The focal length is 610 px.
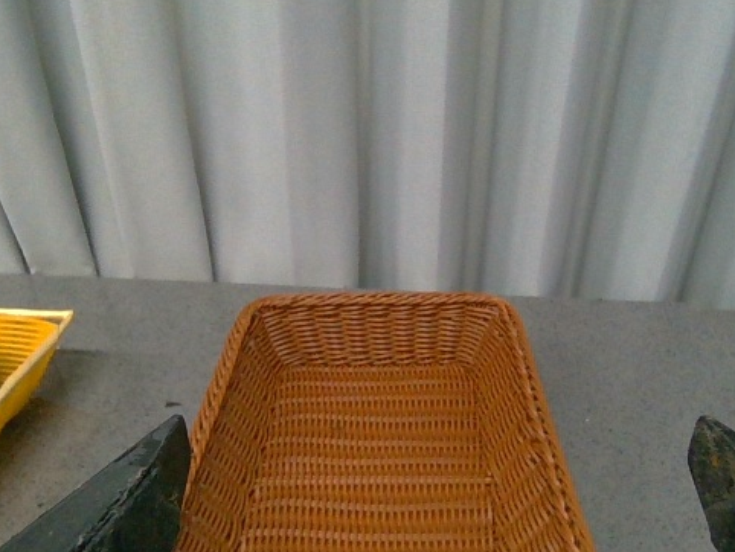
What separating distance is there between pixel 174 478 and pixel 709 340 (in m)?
0.65

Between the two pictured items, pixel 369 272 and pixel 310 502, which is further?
pixel 369 272

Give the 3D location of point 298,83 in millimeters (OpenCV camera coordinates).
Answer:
(-65, -181, 578)

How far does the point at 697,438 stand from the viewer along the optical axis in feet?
0.32

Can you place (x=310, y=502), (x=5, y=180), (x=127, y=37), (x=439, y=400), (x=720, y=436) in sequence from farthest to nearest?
1. (x=5, y=180)
2. (x=127, y=37)
3. (x=439, y=400)
4. (x=310, y=502)
5. (x=720, y=436)

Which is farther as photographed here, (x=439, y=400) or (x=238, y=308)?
(x=238, y=308)

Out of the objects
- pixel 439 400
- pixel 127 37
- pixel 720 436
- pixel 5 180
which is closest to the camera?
pixel 720 436

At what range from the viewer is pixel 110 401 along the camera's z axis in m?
0.53

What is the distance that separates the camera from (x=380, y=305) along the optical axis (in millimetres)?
546

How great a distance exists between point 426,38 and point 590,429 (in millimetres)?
378

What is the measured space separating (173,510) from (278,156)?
0.56 meters

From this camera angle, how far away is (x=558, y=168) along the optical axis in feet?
2.05

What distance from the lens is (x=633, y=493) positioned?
43.5 cm

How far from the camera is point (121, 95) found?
58.8 centimetres

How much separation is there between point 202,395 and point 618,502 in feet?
1.15

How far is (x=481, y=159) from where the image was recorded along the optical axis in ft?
2.14

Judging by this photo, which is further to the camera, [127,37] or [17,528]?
[127,37]

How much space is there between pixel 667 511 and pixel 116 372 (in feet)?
1.57

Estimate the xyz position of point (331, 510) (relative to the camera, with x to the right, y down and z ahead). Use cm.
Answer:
(-2.4, 16.0, 40.8)

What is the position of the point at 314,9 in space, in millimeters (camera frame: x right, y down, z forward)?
(-47, -239, 551)

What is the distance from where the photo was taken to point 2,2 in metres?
0.57

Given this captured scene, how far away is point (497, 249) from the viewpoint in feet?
2.30

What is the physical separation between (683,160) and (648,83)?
8.5 centimetres
